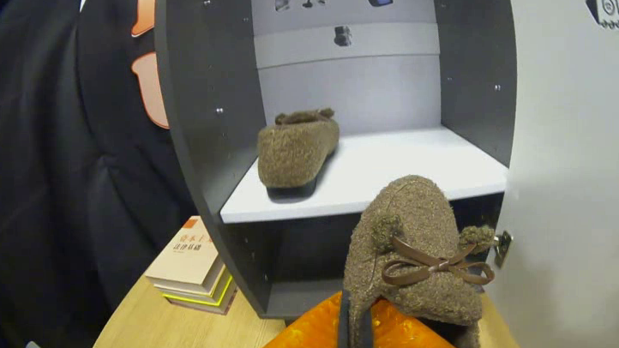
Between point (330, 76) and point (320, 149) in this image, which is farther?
point (330, 76)

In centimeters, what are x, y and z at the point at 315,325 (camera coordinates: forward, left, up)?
(10.4, 0.0, -7.4)

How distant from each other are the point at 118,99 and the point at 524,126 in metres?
0.918

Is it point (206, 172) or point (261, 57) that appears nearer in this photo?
point (206, 172)

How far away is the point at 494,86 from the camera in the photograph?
10.93 inches

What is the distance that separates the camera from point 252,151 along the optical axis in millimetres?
430

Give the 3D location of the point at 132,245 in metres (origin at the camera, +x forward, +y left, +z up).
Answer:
(0.812, 0.630, -0.275)

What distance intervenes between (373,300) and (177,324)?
0.529 metres

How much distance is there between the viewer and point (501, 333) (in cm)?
30.4

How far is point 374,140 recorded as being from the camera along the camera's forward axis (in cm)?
47.6

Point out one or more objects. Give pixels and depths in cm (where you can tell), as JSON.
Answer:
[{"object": "cabinet door", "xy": [610, 185]}, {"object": "white shelf", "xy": [386, 160], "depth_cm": 37.3}, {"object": "wooden table", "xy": [173, 347], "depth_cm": 38.8}, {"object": "shoe cabinet", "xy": [208, 72], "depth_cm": 29.6}]

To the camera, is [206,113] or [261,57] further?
[261,57]

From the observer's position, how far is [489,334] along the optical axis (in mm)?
314

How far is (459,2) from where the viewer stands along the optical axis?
0.993 ft

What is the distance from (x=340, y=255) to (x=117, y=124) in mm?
751

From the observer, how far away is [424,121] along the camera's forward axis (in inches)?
20.09

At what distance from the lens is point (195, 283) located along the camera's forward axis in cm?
43.0

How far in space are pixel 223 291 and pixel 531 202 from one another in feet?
1.714
